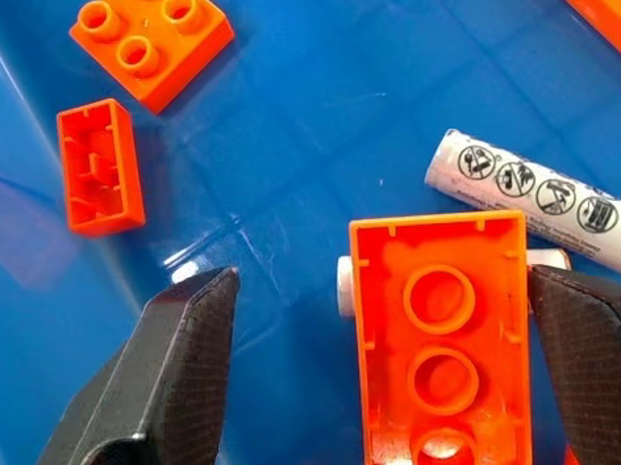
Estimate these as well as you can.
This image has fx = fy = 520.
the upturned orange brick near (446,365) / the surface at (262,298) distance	50 mm.
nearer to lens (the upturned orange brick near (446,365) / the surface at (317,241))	The upturned orange brick near (446,365).
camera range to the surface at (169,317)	76 mm.
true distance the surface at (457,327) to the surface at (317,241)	47 mm.
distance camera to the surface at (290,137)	139 mm.
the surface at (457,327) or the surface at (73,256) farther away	The surface at (73,256).
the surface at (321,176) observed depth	135 mm.
